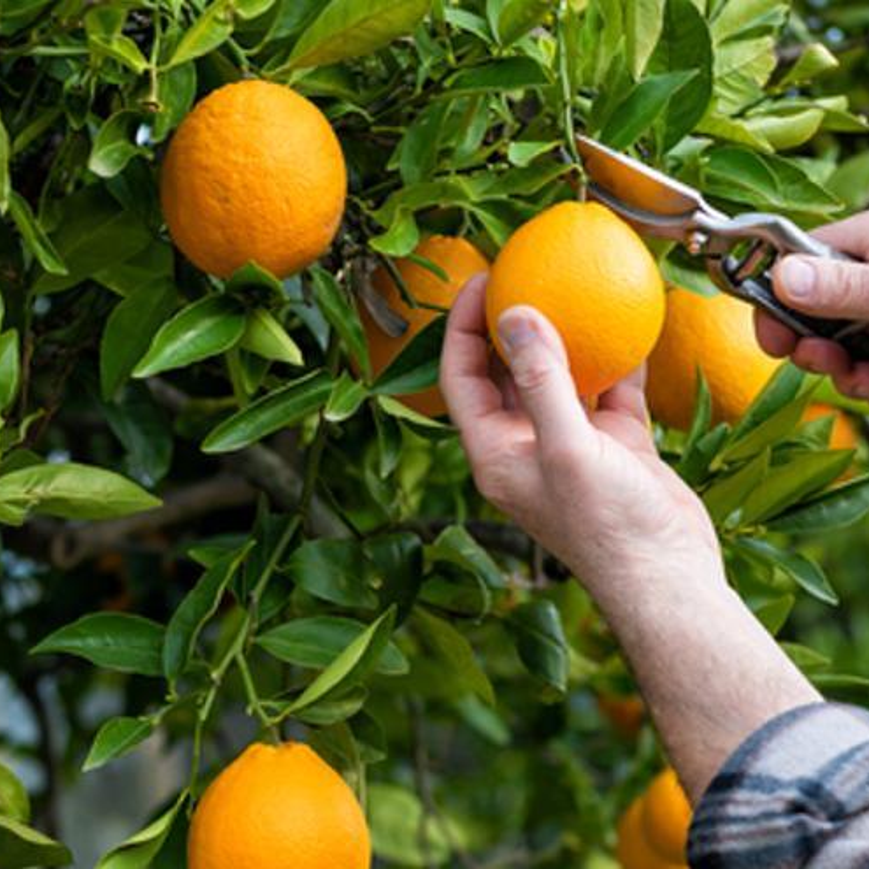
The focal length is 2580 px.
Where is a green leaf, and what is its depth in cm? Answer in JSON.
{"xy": [64, 494], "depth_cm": 113.2}
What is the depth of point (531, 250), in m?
1.054
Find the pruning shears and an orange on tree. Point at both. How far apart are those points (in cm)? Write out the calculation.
Pruning shears: pixel (748, 258), depth ~ 113.7 cm
Orange on tree: pixel (253, 181), depth ~ 105.3 cm
Difference across the image ~ 20.5 cm
Depth difference = 113.7 - 105.3 = 8.4 cm
Straight-line distance = sqrt(difference across the image**2 + depth difference**2) = sqrt(20.5**2 + 8.4**2) = 22.2 cm
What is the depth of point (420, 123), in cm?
110.0
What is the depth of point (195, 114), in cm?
107.1
